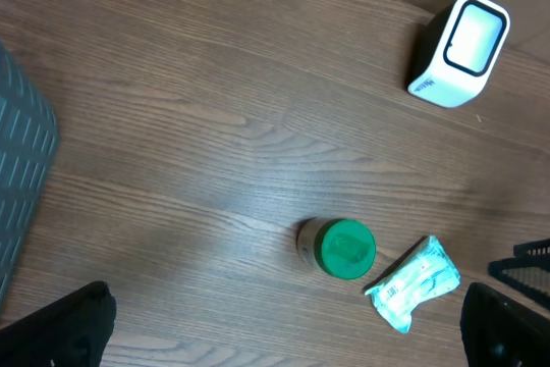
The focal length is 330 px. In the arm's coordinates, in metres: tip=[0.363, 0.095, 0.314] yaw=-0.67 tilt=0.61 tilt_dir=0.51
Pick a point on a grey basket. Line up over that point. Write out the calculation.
Grey basket: at (3, 137)
Where the gripper would land: (207, 237)
Gap right in the picture ≈ -0.156 m
Gap up in the picture ≈ 0.081 m
Picture right, in the arm's axes = (cos(yaw), sin(yaw)) = (cos(-0.67), sin(-0.67)) = (0.784, -0.621)
Picture up, in the arm's axes = (-sin(yaw), cos(yaw)) = (0.621, 0.784)
Move = gap right * picture right + gap up * picture up = -0.156 * (0.784, -0.621) + 0.081 * (0.621, 0.784) = (-0.072, 0.160) m
Target = tip + move = (0.363, 0.095) + (-0.072, 0.160) = (0.291, 0.255) m
Length of the move = sqrt((-0.072)^2 + 0.160^2) = 0.175 m
Lined up already (within 0.02 m)? 0.175 >= 0.02, so no
